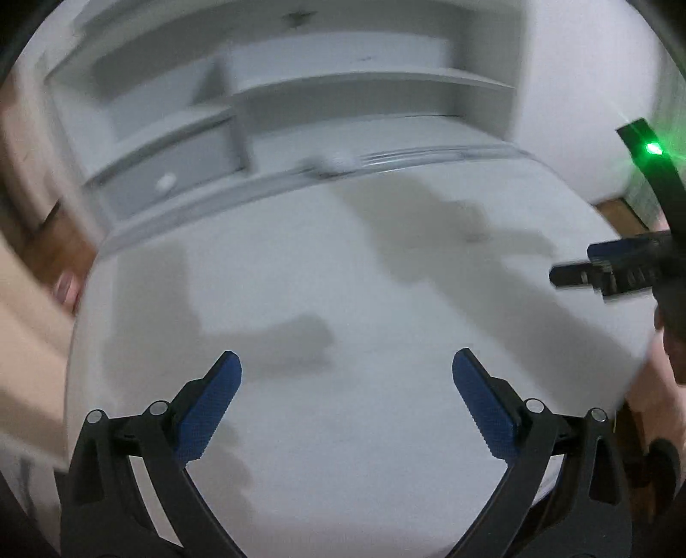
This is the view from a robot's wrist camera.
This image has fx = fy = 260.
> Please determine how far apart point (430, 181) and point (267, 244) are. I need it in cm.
21.2 cm
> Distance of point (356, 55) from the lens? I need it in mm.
344 mm
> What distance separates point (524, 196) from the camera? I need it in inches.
11.4 in
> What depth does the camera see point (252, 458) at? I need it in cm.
13.4 cm
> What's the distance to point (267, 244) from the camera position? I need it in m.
0.248 m
